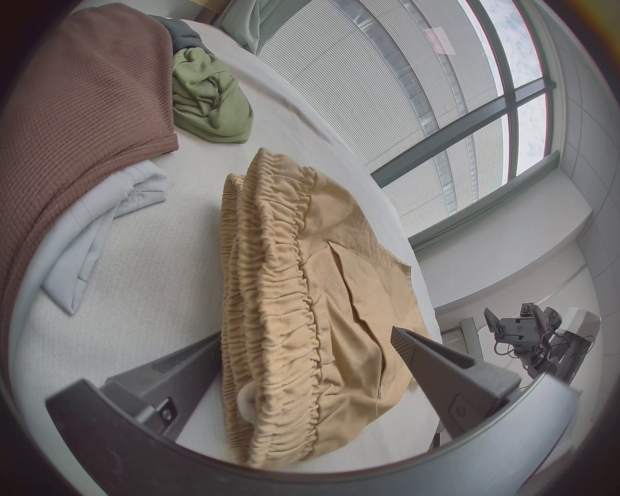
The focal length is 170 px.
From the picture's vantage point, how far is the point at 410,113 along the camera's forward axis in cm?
87.5

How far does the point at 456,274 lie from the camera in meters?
1.46

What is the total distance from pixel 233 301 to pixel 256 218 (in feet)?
0.12

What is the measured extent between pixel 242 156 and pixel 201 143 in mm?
41

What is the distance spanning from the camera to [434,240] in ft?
5.45

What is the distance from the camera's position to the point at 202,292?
2.99 inches

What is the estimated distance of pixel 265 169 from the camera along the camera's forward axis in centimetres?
7.0

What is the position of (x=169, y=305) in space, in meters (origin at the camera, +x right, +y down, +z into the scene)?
(-0.064, 0.026, 0.060)

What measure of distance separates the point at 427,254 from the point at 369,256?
6.605 feet

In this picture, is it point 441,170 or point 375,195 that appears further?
point 441,170

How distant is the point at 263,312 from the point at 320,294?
36 millimetres

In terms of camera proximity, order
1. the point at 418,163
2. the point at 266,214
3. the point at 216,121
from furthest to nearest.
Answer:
the point at 418,163 → the point at 216,121 → the point at 266,214

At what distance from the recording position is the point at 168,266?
0.07 meters

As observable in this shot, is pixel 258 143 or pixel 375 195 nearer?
pixel 258 143

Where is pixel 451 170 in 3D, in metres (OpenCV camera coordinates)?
(1.323, -0.733, 1.175)

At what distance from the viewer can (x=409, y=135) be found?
1020 millimetres

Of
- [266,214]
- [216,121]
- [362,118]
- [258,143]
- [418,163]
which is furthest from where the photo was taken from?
[418,163]

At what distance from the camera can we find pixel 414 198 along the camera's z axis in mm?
1450

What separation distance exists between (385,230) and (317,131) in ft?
1.18

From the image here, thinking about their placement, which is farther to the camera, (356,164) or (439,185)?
(439,185)

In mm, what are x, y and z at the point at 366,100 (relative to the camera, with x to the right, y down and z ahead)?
(369, -956, 829)

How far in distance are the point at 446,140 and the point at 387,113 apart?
53.5cm

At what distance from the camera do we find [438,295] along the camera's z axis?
1541 mm
